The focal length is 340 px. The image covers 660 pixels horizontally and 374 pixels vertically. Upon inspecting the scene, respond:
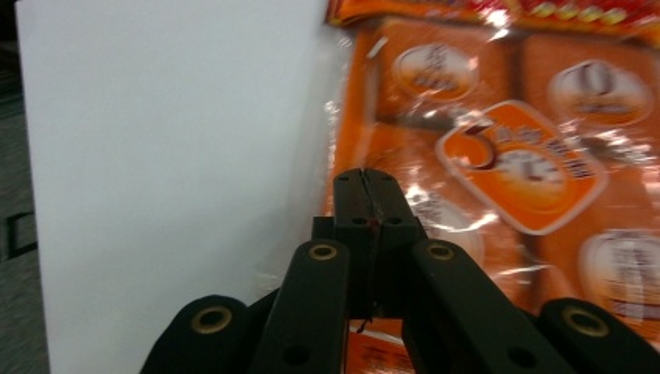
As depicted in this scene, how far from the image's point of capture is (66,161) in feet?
0.505

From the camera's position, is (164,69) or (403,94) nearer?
(403,94)

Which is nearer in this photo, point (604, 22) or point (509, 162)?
point (509, 162)

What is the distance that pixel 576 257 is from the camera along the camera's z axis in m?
0.109

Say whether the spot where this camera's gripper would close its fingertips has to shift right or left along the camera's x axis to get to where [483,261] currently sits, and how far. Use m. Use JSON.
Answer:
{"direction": "right", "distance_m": 0.039}

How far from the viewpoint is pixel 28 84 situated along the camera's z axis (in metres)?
0.176

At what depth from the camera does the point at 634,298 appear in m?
0.104

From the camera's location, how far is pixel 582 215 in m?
0.116

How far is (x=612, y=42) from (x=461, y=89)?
8.3 centimetres

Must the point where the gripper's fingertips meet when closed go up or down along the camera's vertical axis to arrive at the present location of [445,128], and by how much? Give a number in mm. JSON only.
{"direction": "up", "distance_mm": 31}

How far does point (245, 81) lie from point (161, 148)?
0.175ft

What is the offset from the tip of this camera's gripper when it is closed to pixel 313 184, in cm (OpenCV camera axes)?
(-1.7, -0.9, 3.2)

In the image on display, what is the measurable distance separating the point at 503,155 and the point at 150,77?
0.570ft

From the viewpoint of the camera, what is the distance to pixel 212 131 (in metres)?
0.160

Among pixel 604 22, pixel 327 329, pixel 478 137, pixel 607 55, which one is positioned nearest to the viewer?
pixel 327 329

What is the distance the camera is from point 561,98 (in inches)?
5.53

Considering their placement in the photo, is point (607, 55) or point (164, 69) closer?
point (607, 55)

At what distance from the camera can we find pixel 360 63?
6.38 inches

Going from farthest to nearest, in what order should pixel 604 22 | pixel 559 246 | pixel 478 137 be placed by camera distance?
pixel 604 22, pixel 478 137, pixel 559 246

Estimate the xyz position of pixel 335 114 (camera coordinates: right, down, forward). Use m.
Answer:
(0.002, -0.033, 0.155)

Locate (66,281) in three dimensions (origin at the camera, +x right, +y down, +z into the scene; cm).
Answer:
(-10.2, 3.6, 12.9)

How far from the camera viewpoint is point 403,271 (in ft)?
0.240

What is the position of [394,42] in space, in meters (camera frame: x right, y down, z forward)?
(0.030, -0.068, 0.157)

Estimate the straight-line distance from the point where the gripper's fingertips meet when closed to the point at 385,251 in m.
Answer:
0.040

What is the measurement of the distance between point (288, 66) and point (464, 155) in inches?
4.04

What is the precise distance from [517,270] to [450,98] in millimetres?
72

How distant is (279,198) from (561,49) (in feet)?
0.476
